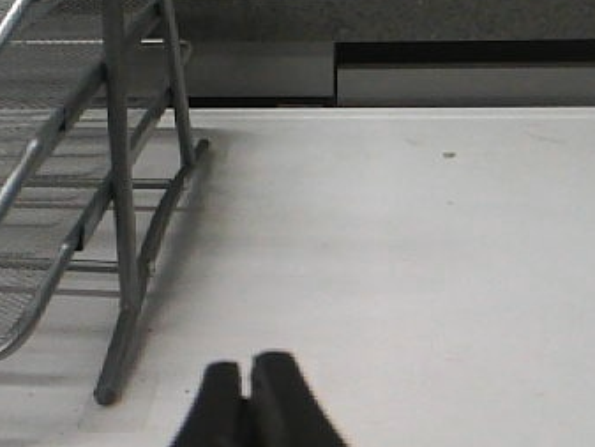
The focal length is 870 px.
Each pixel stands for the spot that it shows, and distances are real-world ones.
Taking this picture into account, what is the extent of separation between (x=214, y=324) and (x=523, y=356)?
0.499ft

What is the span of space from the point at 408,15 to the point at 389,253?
0.23 metres

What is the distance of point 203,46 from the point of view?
2.258ft

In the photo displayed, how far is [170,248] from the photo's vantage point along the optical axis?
1.700 ft

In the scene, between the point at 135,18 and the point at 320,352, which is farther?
the point at 135,18

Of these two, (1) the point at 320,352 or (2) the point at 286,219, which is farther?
(2) the point at 286,219

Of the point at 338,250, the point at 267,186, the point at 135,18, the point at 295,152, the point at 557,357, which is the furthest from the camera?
the point at 295,152

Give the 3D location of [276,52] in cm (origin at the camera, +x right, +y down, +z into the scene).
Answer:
(-1.7, -13.7, 68.8)

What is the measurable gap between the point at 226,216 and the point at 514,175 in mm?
196

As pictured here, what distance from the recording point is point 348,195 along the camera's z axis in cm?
57.4

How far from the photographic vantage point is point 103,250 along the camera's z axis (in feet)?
1.59

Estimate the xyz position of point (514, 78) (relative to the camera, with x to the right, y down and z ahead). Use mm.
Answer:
(169, -113, 688)

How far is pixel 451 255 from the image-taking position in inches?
19.91

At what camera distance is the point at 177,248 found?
1.699ft

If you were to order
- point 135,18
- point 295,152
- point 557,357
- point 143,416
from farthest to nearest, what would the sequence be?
point 295,152
point 135,18
point 557,357
point 143,416

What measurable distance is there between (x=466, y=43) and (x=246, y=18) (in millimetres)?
174

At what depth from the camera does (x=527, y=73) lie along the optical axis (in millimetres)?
686

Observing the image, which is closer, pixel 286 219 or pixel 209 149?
pixel 286 219

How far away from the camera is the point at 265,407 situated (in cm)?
9.7

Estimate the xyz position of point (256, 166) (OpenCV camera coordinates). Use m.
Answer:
(-0.029, -0.040, 0.614)

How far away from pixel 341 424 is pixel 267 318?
0.09m

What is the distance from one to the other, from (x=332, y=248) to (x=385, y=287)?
0.05 m

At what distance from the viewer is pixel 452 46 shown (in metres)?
0.69
